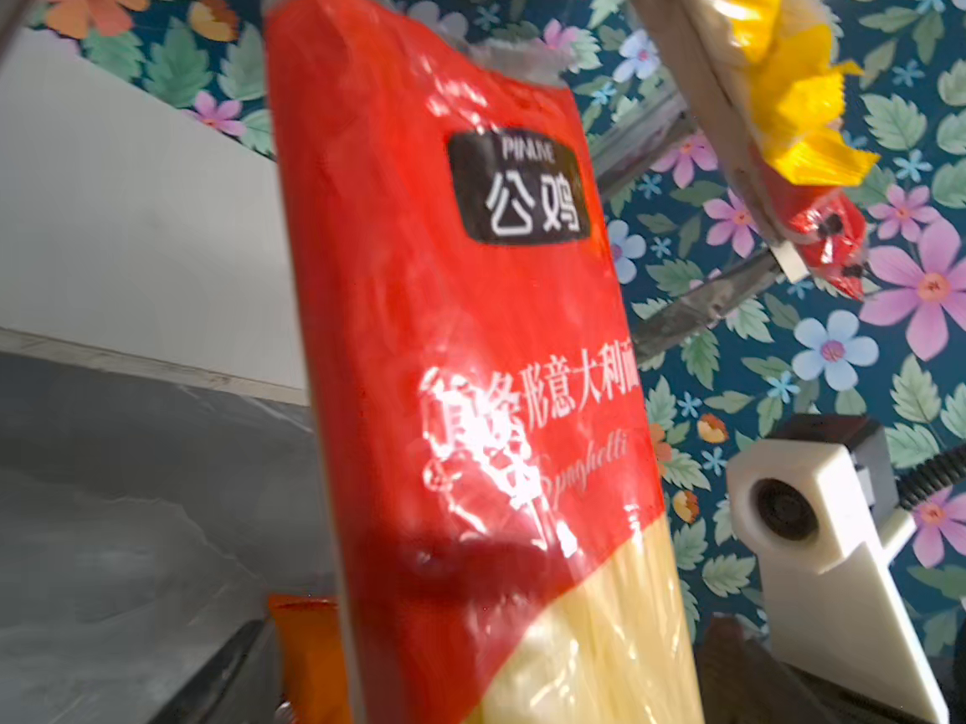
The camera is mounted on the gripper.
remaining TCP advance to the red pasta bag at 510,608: 11 mm
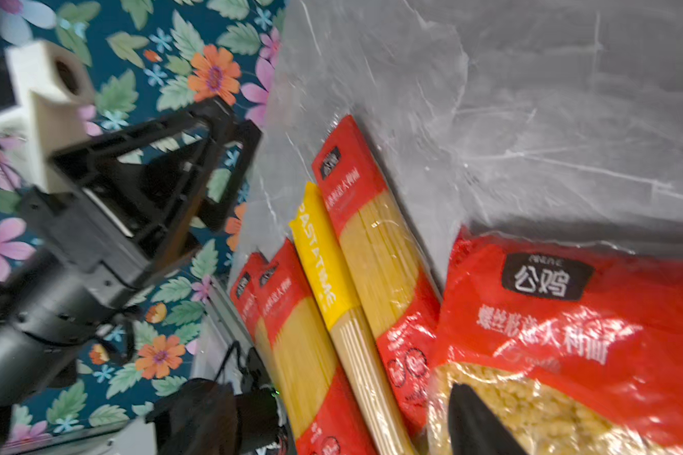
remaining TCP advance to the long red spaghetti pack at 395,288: 187 mm
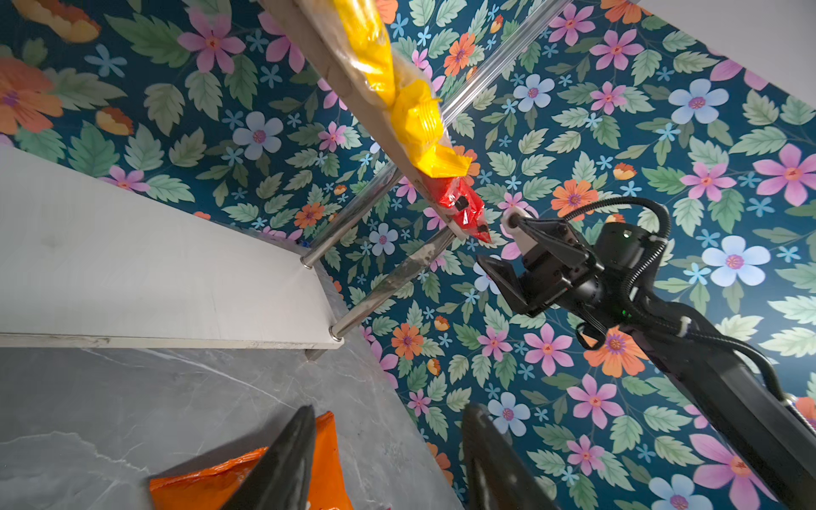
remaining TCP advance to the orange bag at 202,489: 76 mm
